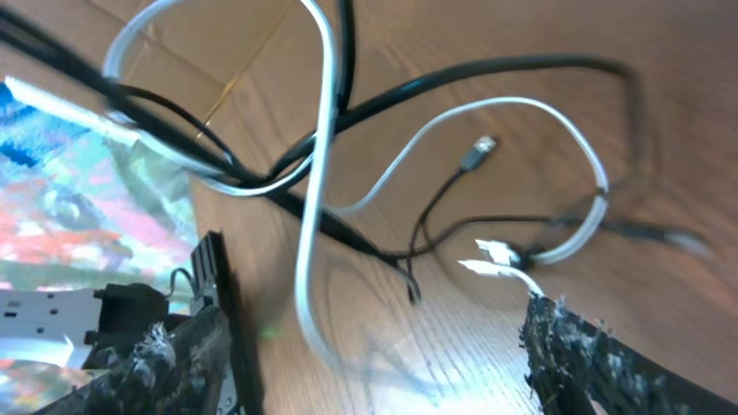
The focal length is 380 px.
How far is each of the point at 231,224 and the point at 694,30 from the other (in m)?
0.604

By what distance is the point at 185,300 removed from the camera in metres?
0.558

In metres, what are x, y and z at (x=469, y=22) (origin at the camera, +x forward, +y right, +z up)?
(0.419, 0.117, 0.206)

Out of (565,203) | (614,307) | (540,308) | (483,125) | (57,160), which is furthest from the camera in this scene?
(57,160)

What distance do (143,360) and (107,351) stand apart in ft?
1.265

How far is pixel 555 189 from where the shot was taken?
29.2cm

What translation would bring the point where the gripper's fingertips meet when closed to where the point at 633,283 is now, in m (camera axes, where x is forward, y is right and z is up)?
(0.144, 0.172, -0.015)

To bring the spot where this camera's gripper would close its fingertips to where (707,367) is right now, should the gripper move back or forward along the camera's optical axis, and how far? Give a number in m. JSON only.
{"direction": "forward", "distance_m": 0.109}

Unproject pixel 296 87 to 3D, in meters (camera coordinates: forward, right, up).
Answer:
(0.638, -0.117, 0.203)

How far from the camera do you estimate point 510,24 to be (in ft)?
1.249

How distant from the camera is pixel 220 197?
2.250 feet

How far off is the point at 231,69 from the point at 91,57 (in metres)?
0.257

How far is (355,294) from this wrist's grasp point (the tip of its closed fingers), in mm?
301

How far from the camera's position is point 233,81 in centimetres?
84.3

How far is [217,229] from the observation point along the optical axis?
0.648 metres

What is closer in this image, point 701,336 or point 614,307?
point 701,336

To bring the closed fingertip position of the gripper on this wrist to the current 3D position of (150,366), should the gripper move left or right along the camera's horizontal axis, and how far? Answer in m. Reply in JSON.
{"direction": "left", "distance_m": 0.038}

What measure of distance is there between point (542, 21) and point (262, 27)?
622 millimetres

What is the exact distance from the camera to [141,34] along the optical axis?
2.370 ft

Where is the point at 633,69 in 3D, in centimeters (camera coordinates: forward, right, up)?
(28.5, 20.6, 10.5)

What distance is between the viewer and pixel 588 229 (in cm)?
26.7

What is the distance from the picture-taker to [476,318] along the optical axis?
0.297 meters

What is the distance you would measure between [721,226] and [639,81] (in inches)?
4.77

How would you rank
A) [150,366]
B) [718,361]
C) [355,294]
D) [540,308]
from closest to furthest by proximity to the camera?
[150,366], [540,308], [718,361], [355,294]

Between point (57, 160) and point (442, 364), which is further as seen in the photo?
point (57, 160)

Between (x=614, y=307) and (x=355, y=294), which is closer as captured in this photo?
(x=614, y=307)

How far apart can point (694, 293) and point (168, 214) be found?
1065mm
